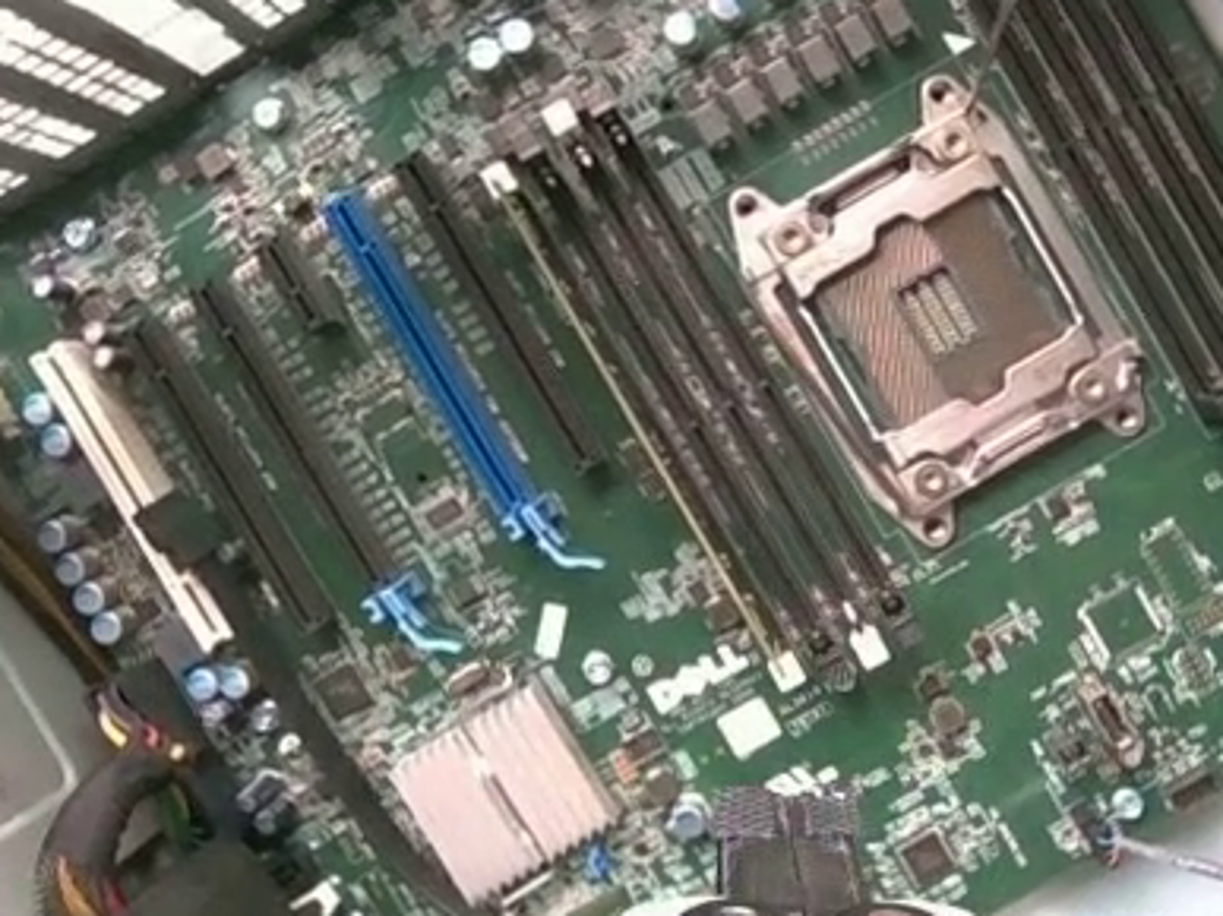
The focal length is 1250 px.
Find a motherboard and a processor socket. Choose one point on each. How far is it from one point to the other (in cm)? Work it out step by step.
Motherboard: at (722, 349), depth: about 31.6 cm
Processor socket: at (924, 285), depth: about 31.4 cm
Offset in the image plane: about 5.3 cm
Depth offset = 31.6 - 31.4 = 0.2 cm
Total distance = sqrt(offset in the image plane^2 + depth offset^2) = sqrt(5.3^2 + 0.2^2) = 5.3 cm
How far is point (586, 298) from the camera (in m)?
0.318
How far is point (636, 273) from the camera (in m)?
0.315
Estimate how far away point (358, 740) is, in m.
0.327
